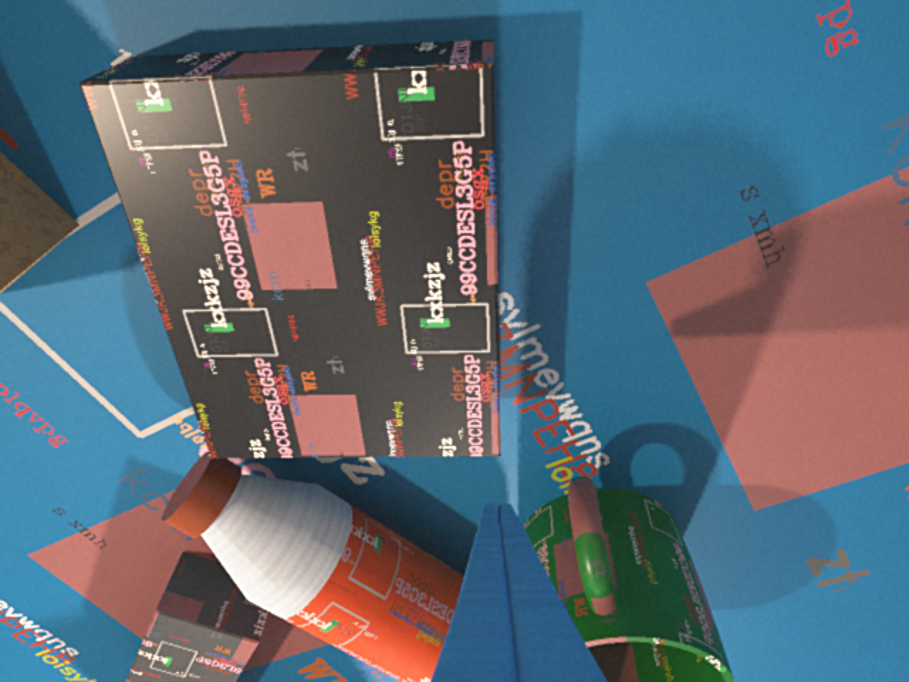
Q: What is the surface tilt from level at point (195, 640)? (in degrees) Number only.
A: 0
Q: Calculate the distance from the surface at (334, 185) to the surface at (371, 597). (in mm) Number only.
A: 159
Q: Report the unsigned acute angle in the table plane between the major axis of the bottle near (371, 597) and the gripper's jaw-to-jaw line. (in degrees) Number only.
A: 43
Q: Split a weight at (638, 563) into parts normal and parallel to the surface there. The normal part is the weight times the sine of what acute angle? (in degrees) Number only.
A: 3
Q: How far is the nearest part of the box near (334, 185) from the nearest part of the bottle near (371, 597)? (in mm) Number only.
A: 9
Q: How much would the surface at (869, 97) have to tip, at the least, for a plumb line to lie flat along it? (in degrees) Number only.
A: 90
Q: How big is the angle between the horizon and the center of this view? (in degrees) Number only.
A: 56
